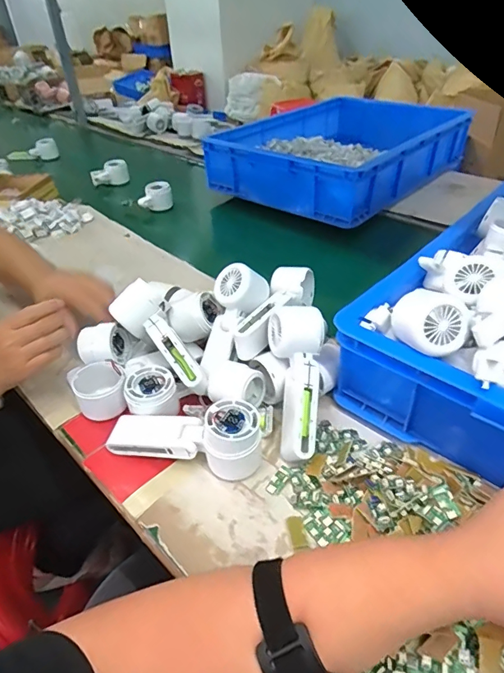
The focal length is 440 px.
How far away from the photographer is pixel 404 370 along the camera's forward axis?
42.0cm

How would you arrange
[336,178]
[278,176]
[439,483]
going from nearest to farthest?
[439,483] < [336,178] < [278,176]

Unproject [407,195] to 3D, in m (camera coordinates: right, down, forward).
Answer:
(0.343, -0.312, 0.974)

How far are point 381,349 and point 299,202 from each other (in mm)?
546

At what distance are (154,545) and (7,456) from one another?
0.36 m

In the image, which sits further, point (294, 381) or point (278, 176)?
point (278, 176)

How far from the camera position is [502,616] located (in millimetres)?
246

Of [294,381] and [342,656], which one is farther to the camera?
[294,381]

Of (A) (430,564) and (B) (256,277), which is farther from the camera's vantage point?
(B) (256,277)

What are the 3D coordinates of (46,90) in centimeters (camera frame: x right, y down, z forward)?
(-78.1, -93.3, 167.2)

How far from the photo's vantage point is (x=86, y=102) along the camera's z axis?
5.255 ft

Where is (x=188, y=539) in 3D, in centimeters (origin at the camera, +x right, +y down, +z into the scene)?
(-5.8, 18.8, 40.7)

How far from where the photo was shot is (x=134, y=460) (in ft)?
1.58

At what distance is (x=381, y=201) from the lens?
90.8cm

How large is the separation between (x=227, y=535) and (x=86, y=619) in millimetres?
133

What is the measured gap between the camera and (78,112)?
1.63 meters

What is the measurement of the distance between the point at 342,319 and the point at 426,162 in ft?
2.37

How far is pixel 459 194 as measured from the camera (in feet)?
3.23

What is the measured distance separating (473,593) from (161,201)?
3.068 feet

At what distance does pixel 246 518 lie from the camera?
16.62 inches

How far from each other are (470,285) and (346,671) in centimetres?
34.0

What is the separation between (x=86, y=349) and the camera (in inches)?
21.52

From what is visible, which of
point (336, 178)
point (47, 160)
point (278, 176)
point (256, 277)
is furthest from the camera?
point (47, 160)
